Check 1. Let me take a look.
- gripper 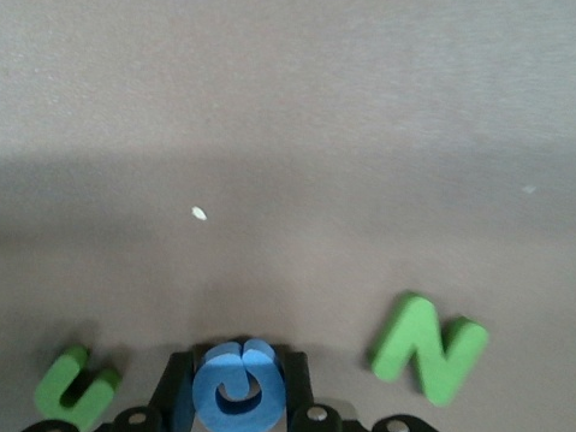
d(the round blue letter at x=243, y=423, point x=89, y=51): 0.129 meters
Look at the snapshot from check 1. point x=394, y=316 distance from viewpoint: 0.160 meters
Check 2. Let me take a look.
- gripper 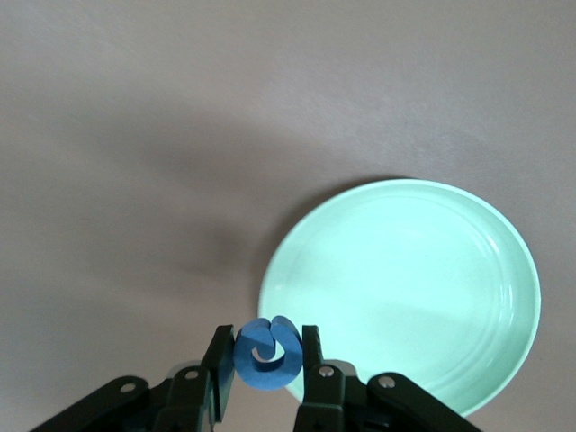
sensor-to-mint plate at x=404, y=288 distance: 0.265 meters
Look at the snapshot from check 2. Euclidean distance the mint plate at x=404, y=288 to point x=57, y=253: 0.275 meters
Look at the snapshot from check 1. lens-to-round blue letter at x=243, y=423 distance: 0.148 meters
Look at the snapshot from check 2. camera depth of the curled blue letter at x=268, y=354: 0.147 meters
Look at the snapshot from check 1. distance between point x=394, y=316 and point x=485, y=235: 0.041 meters
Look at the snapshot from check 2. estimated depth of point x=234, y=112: 0.249 meters
